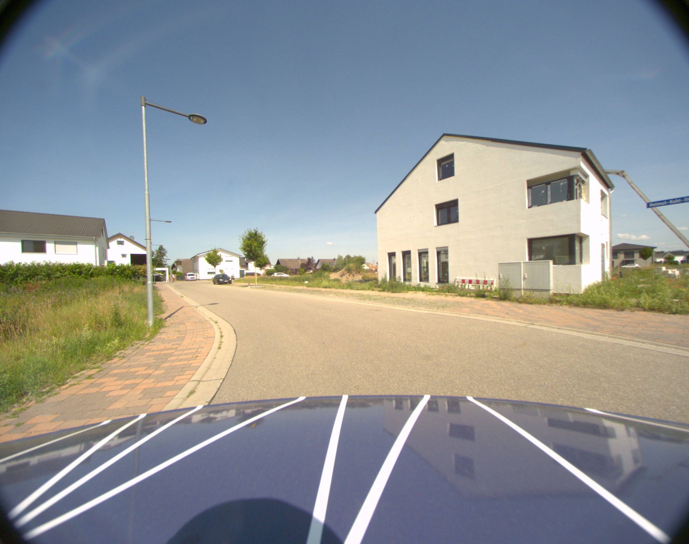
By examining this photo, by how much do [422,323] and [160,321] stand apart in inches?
353

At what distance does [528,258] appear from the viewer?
11.7 m

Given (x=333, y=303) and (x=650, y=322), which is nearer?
(x=650, y=322)

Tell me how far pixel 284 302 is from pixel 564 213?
13.4 metres

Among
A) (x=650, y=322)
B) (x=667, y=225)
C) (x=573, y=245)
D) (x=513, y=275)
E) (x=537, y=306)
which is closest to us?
(x=650, y=322)

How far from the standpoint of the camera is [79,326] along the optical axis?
6.26 m

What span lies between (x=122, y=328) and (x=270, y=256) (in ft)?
162

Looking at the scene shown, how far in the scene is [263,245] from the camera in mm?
23580

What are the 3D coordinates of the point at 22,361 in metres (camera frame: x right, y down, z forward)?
(-5.51, 1.47, 4.12)

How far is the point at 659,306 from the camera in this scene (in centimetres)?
622

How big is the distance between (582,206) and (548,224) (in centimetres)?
121

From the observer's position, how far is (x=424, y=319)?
726 centimetres

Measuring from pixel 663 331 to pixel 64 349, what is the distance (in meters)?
12.2

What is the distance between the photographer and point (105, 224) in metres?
33.4

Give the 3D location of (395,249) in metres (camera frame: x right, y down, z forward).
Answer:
(3.71, -1.91, 18.21)

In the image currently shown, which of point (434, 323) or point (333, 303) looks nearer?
point (434, 323)

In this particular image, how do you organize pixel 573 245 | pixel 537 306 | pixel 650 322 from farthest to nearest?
pixel 573 245 > pixel 537 306 > pixel 650 322

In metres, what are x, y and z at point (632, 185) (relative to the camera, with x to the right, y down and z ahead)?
(14.26, -4.47, 12.05)

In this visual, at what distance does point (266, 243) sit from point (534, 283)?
21.2 m

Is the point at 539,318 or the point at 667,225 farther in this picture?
the point at 667,225

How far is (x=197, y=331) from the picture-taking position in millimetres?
7108

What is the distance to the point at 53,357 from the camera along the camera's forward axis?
429cm

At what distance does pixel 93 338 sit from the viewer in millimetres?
5459
